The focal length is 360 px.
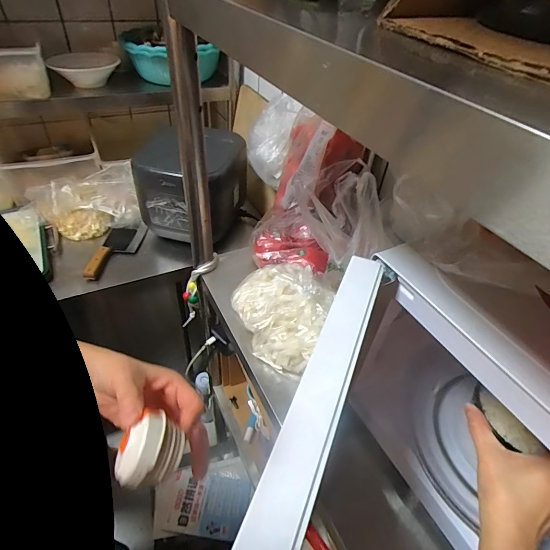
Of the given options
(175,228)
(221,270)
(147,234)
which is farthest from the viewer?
(147,234)

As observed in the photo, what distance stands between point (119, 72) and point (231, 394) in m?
1.029

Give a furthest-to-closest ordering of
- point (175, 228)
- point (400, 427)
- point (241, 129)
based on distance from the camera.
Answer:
1. point (241, 129)
2. point (175, 228)
3. point (400, 427)

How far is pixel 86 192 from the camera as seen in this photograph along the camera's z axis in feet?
3.337

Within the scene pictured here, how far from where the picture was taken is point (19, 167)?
99.6cm

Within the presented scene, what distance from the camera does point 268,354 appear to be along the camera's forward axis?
1.681 ft

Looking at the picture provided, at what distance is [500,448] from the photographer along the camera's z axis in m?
0.347

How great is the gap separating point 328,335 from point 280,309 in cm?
23.7

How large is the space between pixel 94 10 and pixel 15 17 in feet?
0.747

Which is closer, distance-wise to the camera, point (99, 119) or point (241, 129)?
point (241, 129)

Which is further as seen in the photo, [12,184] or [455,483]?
[12,184]

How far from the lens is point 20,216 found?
1.039 meters

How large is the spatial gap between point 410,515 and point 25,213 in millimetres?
1154

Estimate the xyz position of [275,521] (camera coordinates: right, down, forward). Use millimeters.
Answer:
(0, 123, 181)

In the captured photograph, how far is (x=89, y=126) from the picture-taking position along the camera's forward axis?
52.76 inches

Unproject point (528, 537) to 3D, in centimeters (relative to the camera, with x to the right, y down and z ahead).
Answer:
(20.8, 21.6, 29.9)

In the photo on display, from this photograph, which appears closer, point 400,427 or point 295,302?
point 400,427

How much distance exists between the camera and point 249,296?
0.528 m

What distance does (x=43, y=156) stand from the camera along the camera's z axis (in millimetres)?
1128

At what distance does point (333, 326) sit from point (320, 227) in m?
0.234

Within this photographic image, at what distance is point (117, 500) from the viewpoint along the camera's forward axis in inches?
44.10

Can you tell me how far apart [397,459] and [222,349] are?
41.5 centimetres

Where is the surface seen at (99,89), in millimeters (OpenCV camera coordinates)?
(-508, -538, 1052)
